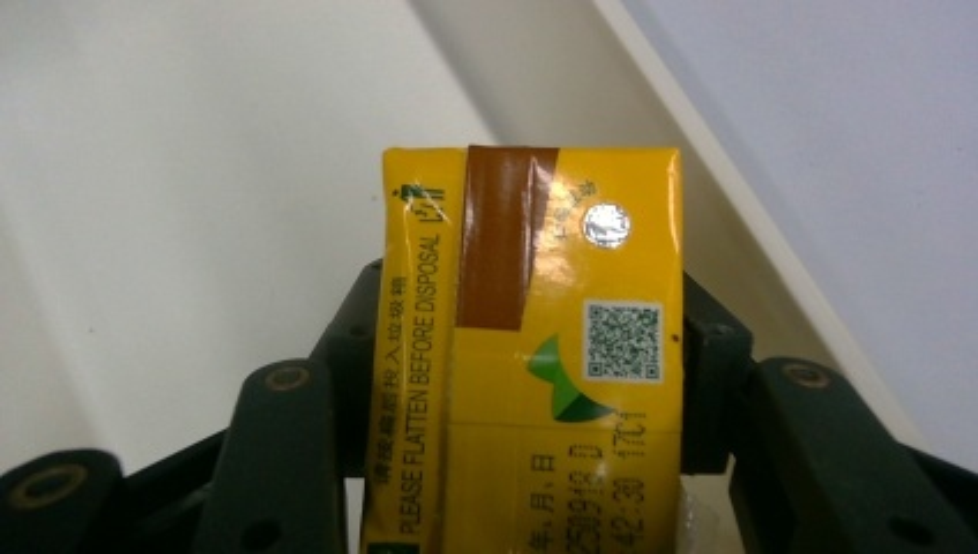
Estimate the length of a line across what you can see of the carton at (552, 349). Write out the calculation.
Physical span ~ 4.5 cm
Edge pixels: (374, 349), (681, 349)
Apparent span = 681 - 374 = 307 px
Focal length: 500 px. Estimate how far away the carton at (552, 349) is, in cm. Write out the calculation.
Distance from the camera = focal length * physical span / apparent span = 500 * 4.5 / 307 = 7.3 cm
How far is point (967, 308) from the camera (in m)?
0.162
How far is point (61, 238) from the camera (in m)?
0.184
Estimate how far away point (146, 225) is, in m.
0.182
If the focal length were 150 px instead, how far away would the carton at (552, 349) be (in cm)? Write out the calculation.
Distance from the camera = focal length * physical span / apparent span = 150 * 4.5 / 307 = 2.2 cm
